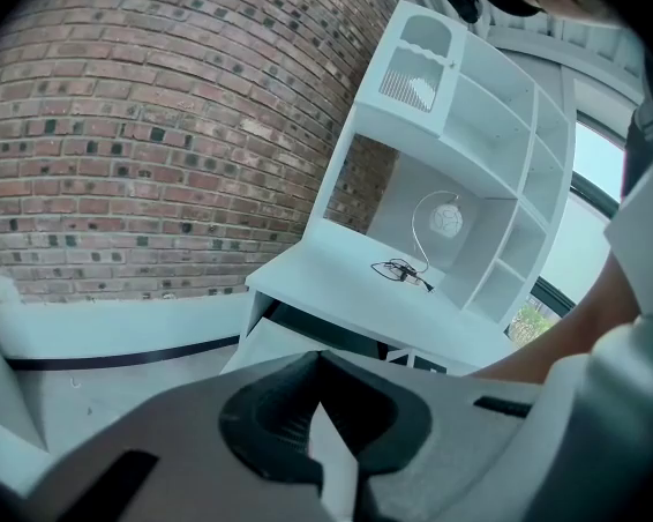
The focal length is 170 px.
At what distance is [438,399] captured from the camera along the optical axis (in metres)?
0.046

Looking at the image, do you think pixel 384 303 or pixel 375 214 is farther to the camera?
pixel 375 214

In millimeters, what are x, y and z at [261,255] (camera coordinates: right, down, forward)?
(-325, -27, 835)

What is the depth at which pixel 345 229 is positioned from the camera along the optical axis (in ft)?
2.705

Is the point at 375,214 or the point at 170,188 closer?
the point at 170,188

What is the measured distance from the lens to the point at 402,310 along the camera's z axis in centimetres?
40.9

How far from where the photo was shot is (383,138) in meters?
0.649

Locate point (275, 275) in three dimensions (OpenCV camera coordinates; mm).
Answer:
(-98, 27, 322)

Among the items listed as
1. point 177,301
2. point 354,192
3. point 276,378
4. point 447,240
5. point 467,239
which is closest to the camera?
point 276,378

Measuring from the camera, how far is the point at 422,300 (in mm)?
546

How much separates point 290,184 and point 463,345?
33.76 inches

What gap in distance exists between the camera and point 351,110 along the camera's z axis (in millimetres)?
481

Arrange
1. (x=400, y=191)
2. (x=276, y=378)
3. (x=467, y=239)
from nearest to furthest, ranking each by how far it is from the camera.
(x=276, y=378) < (x=467, y=239) < (x=400, y=191)

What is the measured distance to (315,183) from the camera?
0.842 m

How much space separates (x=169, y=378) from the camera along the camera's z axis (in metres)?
0.567

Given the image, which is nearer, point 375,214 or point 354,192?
point 354,192

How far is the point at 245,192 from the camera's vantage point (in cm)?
63.0

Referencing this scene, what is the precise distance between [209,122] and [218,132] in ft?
0.147

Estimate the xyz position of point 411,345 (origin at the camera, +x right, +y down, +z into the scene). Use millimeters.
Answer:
(154, 151, 279)

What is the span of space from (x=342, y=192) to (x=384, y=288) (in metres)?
0.693

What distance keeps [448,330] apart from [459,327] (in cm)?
11.0

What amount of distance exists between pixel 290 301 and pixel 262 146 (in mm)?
625

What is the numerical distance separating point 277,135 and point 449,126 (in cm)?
81.1
